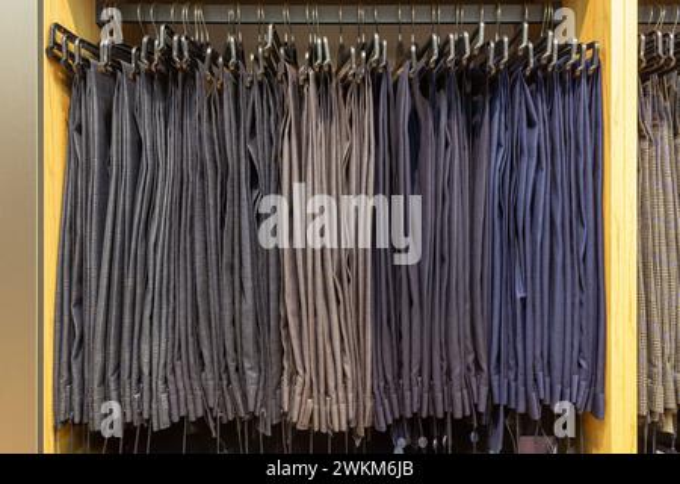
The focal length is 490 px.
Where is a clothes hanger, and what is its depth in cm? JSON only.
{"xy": [653, 44], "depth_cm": 107.8}
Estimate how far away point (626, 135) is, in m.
1.034
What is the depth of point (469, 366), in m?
1.052
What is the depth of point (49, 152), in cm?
106.6
